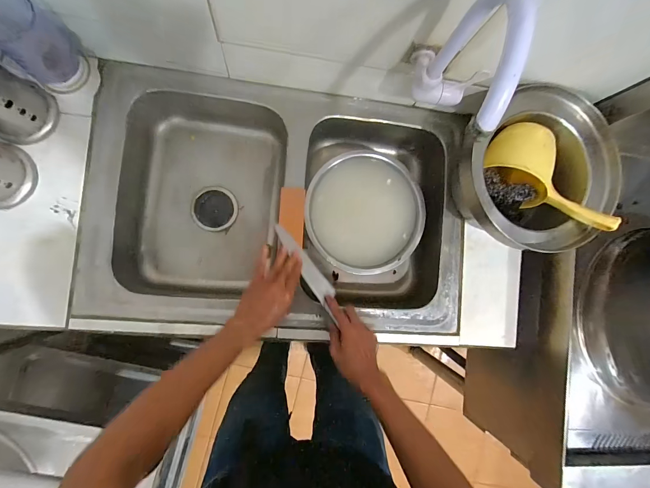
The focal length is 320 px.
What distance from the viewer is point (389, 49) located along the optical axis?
53.4cm

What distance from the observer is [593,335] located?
0.692 m

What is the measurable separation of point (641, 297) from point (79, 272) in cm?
120.4

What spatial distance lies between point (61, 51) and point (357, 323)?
2.186 ft

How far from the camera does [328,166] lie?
0.705 metres

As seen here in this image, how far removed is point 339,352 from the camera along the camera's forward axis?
0.582 meters

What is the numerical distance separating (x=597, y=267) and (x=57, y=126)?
1132 millimetres

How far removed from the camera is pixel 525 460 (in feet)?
2.353

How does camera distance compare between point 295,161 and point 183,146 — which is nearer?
point 295,161

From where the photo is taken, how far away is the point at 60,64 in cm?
51.4

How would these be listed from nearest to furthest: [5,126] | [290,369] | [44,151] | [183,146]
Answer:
[5,126], [44,151], [183,146], [290,369]

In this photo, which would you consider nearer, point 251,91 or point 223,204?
point 251,91

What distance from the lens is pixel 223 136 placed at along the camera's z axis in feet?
2.529

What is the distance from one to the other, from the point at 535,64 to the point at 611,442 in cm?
84.9

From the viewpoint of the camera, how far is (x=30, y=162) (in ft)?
1.858

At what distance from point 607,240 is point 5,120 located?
3.904ft

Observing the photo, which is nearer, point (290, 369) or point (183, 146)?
point (183, 146)

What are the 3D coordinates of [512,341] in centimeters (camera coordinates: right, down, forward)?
(42.6, 22.1, 71.5)

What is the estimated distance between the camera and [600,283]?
2.240 ft

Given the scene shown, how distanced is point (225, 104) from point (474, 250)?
2.184ft

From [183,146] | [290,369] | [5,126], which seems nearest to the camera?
[5,126]

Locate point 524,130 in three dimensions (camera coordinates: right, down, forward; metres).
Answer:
(0.387, -0.219, 0.612)

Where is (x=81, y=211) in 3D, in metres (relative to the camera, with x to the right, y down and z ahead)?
(-0.455, -0.060, 0.591)
